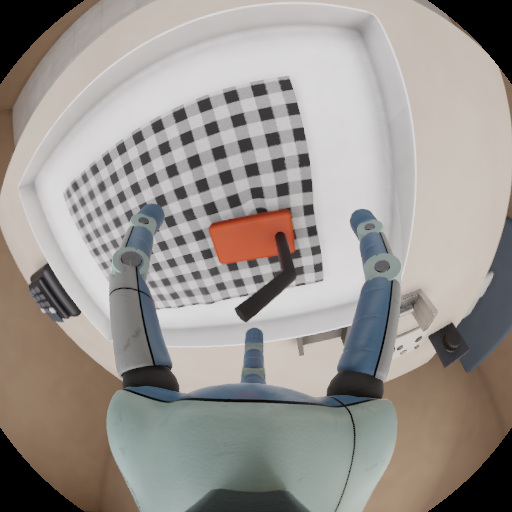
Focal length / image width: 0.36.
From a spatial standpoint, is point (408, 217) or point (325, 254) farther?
point (325, 254)

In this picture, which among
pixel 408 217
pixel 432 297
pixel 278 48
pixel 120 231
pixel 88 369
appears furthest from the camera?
pixel 88 369

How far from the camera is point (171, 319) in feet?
1.015

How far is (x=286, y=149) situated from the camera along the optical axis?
6.43 inches

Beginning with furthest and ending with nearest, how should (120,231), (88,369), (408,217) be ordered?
(88,369), (120,231), (408,217)

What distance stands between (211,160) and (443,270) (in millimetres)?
471

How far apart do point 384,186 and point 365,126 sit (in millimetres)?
77

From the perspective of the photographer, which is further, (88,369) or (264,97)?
(88,369)

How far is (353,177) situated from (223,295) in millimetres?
232

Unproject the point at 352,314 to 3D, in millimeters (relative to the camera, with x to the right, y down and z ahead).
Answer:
(151, 91, 253)

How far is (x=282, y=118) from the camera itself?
14.6 centimetres

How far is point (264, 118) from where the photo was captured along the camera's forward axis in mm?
147

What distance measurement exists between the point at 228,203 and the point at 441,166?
1.042ft

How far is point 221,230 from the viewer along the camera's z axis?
0.627 ft

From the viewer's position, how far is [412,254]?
23.2cm

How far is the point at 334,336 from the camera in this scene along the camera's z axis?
12.78 inches

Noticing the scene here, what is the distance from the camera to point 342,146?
0.160 metres

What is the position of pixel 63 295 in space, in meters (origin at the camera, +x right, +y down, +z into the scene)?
(-0.461, 0.095, 0.265)

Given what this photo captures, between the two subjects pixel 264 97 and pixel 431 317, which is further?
pixel 431 317

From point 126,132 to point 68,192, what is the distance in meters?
0.151

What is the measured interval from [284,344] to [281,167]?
12.79 inches

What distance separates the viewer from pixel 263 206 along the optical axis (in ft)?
0.642

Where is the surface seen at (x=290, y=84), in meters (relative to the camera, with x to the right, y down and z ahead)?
(0.034, -0.167, 0.124)
